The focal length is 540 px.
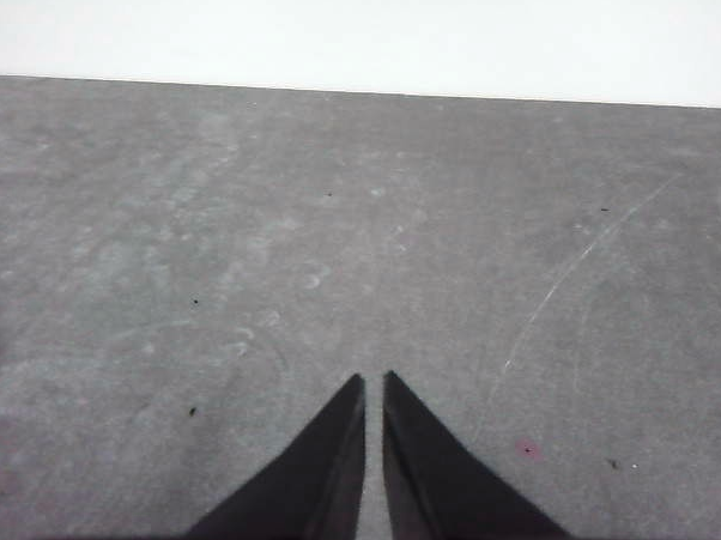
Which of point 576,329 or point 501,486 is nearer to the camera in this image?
point 501,486

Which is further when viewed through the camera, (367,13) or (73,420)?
(367,13)

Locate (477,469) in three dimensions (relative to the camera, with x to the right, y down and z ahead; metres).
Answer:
(0.017, 0.030, 0.081)

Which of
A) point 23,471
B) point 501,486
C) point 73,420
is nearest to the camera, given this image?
point 501,486

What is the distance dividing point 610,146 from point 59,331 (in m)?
0.51

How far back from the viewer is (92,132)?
56.1cm

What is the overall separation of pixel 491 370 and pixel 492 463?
0.06 metres

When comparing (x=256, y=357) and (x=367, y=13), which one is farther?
(x=367, y=13)

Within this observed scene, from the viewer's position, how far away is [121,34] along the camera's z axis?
0.68 metres

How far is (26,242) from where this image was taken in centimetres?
38.6

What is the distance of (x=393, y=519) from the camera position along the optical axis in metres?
0.11

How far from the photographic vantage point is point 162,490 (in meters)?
0.23

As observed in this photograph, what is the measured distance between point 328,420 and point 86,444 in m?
0.20

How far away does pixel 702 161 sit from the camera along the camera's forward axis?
1.705 feet

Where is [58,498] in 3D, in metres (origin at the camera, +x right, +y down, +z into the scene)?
(-0.124, 0.094, 0.226)

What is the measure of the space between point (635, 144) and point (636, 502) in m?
0.43

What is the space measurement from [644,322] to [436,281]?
0.415 ft

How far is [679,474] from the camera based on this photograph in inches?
9.36

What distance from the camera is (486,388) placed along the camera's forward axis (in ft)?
0.91

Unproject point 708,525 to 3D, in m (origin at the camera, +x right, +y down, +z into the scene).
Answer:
(0.142, 0.104, 0.218)

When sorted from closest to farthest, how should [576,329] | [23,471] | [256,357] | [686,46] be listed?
[23,471] < [256,357] < [576,329] < [686,46]

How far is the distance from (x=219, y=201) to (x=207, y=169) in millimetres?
68

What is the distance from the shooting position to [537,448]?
24.9 centimetres
